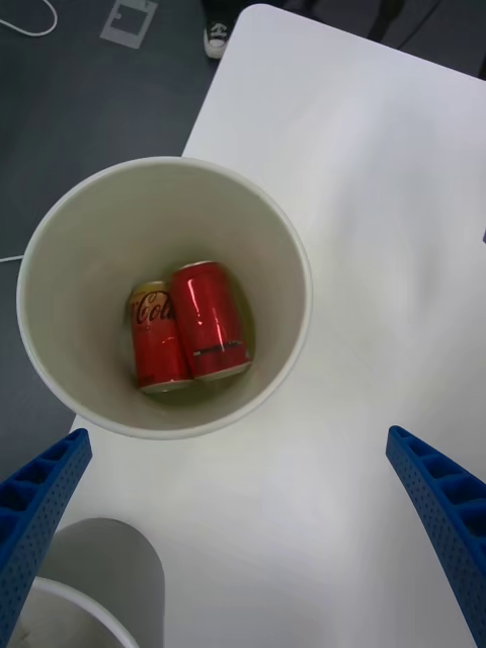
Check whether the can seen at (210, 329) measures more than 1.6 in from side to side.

yes

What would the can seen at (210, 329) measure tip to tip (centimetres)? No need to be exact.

My estimate is 12 cm.

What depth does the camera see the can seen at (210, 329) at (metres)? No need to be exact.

0.40 m, roughly.

